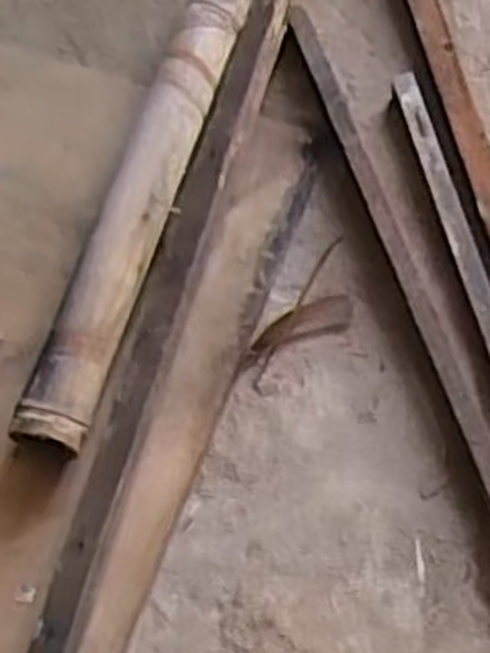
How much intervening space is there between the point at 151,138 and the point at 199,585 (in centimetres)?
42.5

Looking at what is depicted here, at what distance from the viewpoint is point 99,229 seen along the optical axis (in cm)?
99.1

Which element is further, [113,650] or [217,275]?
[217,275]

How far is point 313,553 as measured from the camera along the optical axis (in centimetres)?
90.9

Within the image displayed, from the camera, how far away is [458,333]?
37.56 inches

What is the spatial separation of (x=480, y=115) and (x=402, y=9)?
0.495 ft

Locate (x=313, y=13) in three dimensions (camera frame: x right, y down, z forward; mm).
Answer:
(76, -330, 1160)

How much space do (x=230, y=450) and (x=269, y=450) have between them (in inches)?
1.44

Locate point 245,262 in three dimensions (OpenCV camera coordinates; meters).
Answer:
(0.001, -0.060, 1.030)

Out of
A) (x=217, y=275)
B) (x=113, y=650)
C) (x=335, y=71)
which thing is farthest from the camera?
(x=335, y=71)

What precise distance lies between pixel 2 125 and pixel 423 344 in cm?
48.8

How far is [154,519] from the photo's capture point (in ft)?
3.045

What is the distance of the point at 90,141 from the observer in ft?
3.645

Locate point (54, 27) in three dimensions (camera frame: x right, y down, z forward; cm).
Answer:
(-20.1, -31.7, 119.0)

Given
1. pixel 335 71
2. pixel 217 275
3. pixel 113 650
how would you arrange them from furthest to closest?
pixel 335 71, pixel 217 275, pixel 113 650

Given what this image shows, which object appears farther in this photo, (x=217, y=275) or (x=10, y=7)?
(x=10, y=7)

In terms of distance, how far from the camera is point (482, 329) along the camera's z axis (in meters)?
0.958

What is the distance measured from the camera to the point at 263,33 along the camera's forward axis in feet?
3.600

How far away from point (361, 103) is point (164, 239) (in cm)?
26.1

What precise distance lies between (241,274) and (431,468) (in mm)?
266

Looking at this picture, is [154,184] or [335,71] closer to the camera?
[154,184]

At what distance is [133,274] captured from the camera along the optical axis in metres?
0.977

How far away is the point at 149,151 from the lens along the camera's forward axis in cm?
102.1
